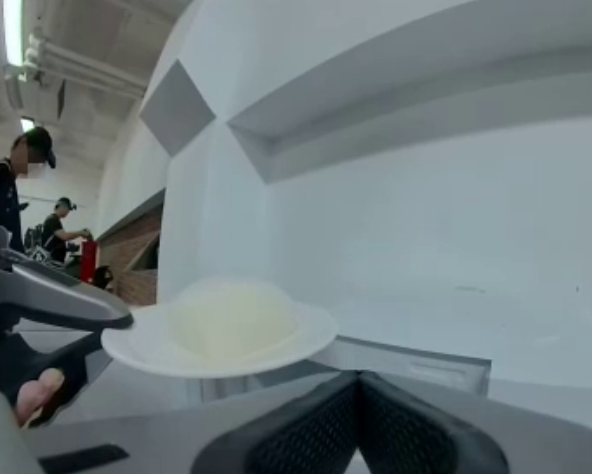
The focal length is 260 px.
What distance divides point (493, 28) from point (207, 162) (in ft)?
2.395

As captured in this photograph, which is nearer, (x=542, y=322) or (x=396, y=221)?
(x=542, y=322)

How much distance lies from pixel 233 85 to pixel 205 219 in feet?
1.311

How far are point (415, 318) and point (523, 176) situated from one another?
31.9 cm

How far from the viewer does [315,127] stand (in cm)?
69.8

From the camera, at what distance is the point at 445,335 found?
38.7 centimetres

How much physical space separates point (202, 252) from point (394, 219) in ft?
1.598

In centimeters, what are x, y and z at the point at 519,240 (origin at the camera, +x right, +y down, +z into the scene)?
(34.8, 0.5, 31.6)

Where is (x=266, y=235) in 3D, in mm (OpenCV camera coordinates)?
(-87, -5, 789)

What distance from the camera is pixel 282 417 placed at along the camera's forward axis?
0.072 metres

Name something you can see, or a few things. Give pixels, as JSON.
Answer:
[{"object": "plate", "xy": [143, 348]}]

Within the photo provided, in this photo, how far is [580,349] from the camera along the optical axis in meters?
0.223

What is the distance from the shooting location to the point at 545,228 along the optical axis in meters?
0.286

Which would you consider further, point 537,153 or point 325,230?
point 325,230

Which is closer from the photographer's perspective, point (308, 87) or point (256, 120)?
point (308, 87)

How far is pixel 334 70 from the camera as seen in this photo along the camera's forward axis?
0.491 metres

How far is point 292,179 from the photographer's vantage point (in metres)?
0.734

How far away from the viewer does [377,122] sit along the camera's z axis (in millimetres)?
549
